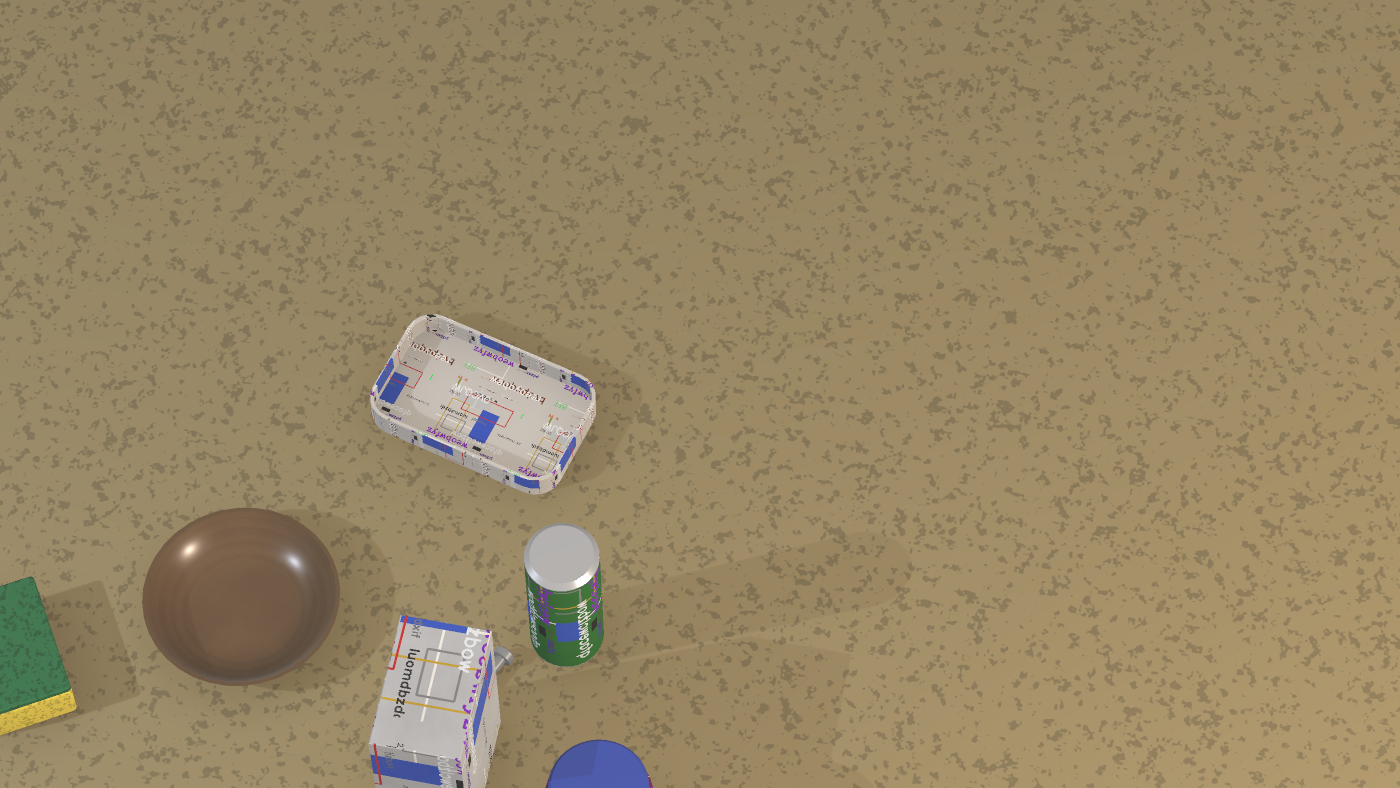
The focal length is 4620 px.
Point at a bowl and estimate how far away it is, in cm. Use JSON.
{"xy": [241, 596], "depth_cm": 335.0}
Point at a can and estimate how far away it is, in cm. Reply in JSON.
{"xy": [564, 594], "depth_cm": 321.6}
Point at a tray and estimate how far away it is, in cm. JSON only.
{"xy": [483, 404], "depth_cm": 342.4}
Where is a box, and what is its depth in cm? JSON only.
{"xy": [436, 708], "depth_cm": 314.5}
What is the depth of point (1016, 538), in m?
3.374
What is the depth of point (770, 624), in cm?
334.2
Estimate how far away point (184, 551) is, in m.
3.352
